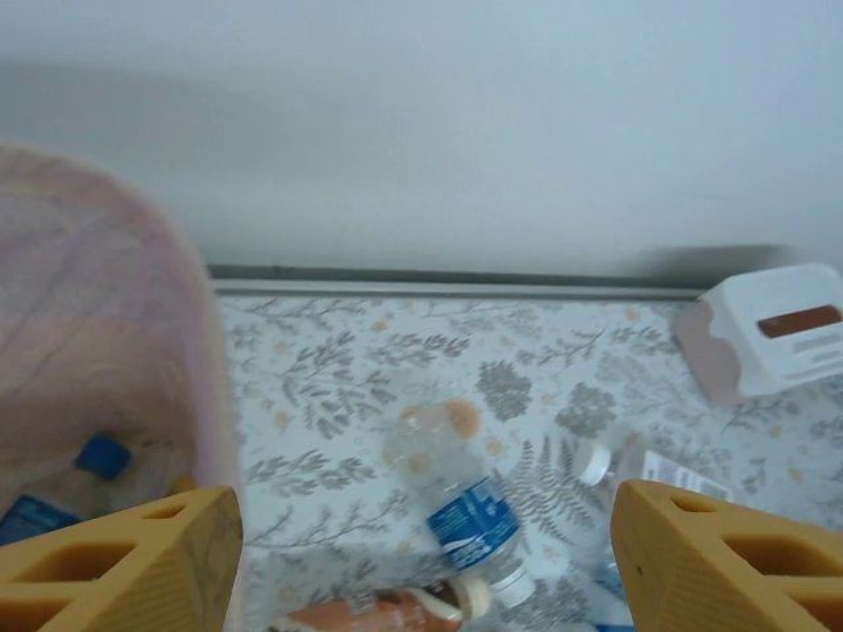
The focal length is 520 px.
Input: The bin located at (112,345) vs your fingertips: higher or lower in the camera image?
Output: Higher.
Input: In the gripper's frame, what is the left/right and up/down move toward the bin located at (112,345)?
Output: 7.1 inches left, 2.8 inches down.
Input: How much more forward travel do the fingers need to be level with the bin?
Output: 7.5 inches.
